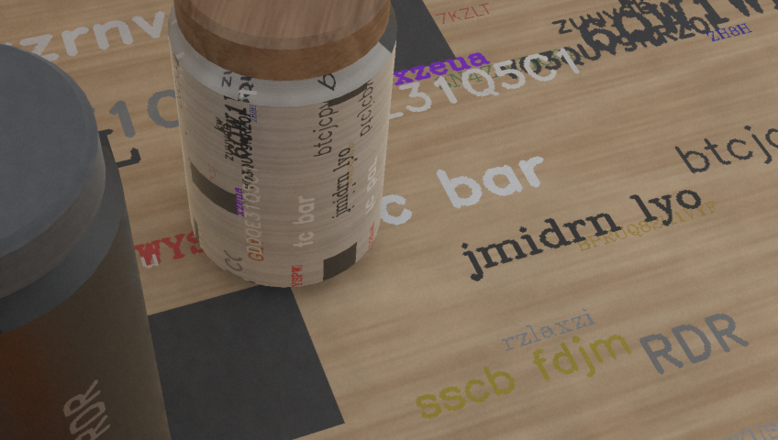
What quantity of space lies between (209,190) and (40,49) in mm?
133

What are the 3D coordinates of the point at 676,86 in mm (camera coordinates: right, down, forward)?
(110, -51, 441)

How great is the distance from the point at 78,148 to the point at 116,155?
19.3 cm

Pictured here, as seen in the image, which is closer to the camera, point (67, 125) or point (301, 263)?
point (67, 125)

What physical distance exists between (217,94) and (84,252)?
92 millimetres

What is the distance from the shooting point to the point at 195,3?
293 mm

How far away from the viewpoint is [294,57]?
290 mm

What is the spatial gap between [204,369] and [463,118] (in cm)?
13.8

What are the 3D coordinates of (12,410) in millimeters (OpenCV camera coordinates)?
(-76, 38, 232)

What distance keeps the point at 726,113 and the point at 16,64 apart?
0.948 ft

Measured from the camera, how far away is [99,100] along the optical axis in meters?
0.418

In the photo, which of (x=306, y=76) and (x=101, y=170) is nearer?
(x=101, y=170)

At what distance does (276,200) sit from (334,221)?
0.023 meters

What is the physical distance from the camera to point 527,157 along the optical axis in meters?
0.414

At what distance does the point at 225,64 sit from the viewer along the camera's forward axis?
0.296m

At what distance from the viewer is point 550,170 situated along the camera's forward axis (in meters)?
0.411

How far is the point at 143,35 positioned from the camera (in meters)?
0.440

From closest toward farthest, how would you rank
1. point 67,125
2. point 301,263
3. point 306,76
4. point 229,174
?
point 67,125
point 306,76
point 229,174
point 301,263

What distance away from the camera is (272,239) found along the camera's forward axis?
34.6cm

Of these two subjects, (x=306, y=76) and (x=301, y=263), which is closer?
(x=306, y=76)

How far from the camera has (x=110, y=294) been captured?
232 millimetres

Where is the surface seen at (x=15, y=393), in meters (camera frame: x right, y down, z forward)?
(-0.074, 0.034, 0.227)

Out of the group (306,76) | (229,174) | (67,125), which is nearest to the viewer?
(67,125)
